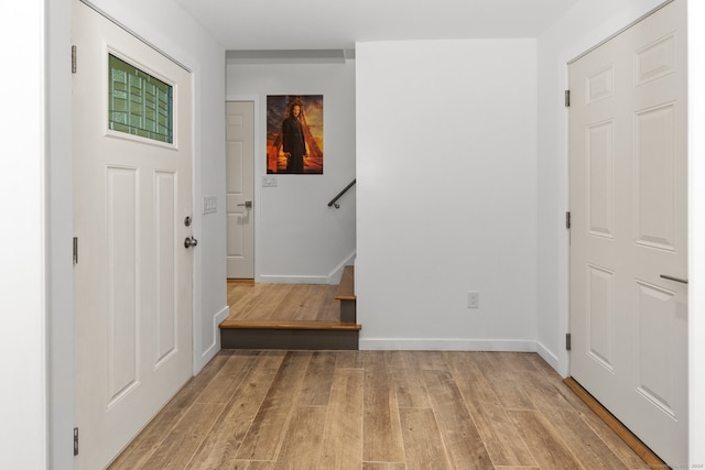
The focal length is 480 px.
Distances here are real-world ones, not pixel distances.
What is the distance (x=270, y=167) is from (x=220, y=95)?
5.96 ft

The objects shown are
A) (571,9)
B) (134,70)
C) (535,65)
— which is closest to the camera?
(134,70)

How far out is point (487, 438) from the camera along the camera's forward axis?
229cm

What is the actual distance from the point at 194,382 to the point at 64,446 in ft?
4.28

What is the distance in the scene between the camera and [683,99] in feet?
6.22

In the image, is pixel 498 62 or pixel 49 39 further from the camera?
pixel 498 62

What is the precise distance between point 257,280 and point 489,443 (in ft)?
12.0

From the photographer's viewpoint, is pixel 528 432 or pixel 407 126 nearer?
pixel 528 432

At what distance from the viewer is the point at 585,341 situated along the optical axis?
278cm

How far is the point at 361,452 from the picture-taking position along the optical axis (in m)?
2.16

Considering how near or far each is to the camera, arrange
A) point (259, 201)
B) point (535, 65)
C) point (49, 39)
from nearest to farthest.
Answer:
point (49, 39) → point (535, 65) → point (259, 201)

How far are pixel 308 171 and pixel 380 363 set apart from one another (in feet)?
8.74

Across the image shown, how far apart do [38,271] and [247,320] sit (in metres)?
2.25

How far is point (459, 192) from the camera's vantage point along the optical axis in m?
3.58

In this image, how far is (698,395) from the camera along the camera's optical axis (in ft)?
4.94

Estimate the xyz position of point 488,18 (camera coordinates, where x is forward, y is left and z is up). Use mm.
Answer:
(3090, -880, 1403)

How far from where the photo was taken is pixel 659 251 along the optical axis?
2.07 meters

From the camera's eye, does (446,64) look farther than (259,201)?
No

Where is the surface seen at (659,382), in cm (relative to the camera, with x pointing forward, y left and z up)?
(208, -133, -64)

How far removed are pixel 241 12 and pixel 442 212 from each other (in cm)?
193

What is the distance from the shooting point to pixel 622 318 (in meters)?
2.37

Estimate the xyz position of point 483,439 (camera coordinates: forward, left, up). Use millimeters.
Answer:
(2279, -623, -978)

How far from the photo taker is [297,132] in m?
5.35
